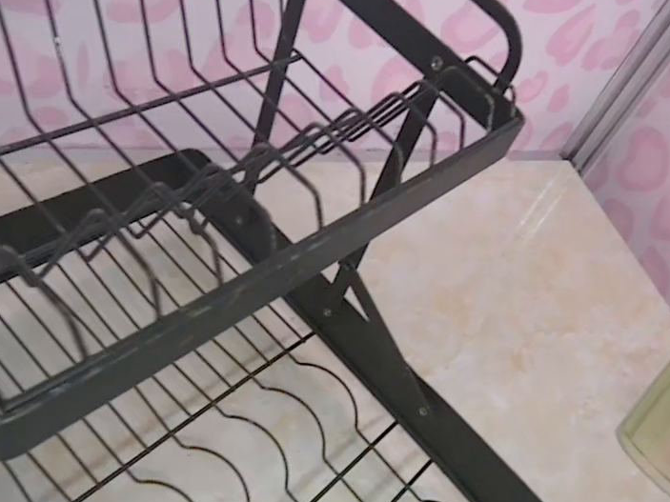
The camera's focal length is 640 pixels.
How far does the camera sit from the spot at [606, 437]? -> About 21.3 inches.
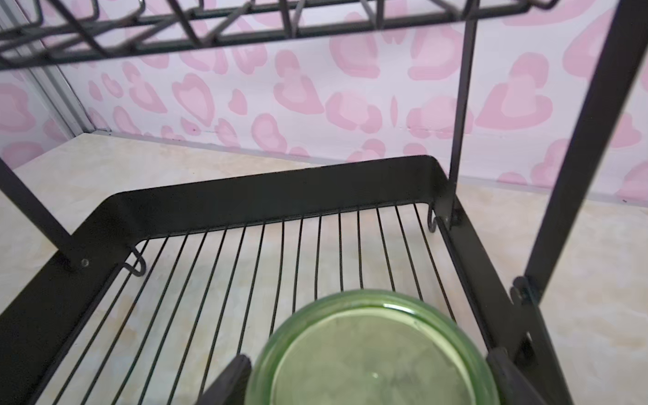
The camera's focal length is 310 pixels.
How far does the camera sit from the spot at [84, 120]? -> About 24.8 inches.
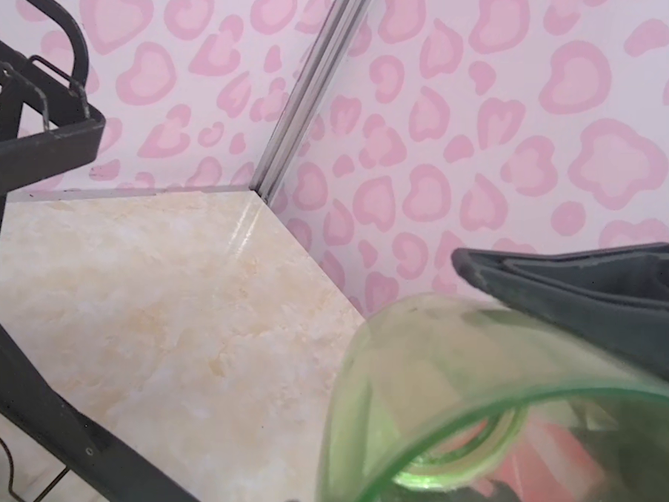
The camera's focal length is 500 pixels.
How far does the camera sit from the spot at [233, 395]? -> About 18.1 inches.
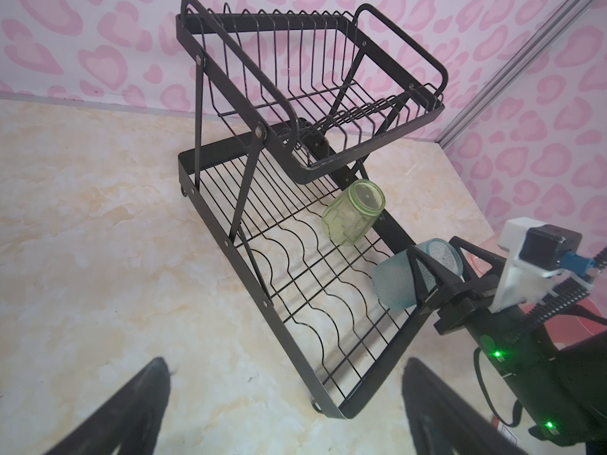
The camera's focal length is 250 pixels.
How far does the camera sit from the spot at [409, 57]? -> About 23.5 inches.
